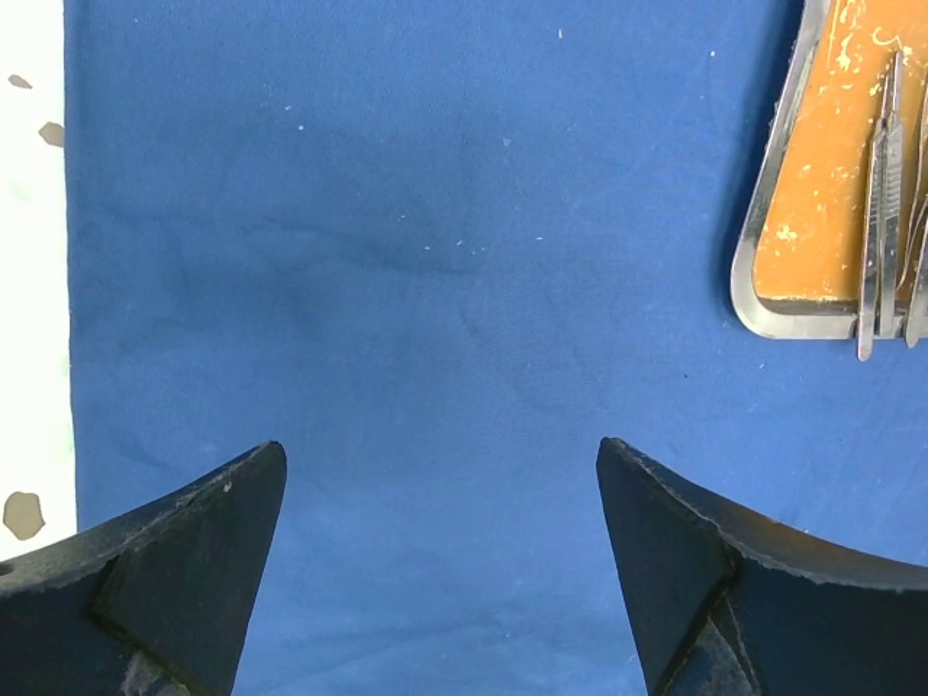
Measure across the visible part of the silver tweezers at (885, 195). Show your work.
True size: about 12.3 cm
Endpoints: (875, 333), (896, 53)
Size in pixels = sqrt((896 - 875)^2 + (333 - 53)^2) = 281 px
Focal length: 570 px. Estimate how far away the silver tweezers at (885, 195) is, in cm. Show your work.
Distance = focal length * true size / size in pixels = 570 * 12.3 / 281 = 25.0 cm
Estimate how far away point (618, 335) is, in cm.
24.0
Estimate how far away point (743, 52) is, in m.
0.21
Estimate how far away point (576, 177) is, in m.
0.21
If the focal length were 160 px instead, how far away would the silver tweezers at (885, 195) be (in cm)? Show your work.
Distance = focal length * true size / size in pixels = 160 * 12.3 / 281 = 7.0 cm
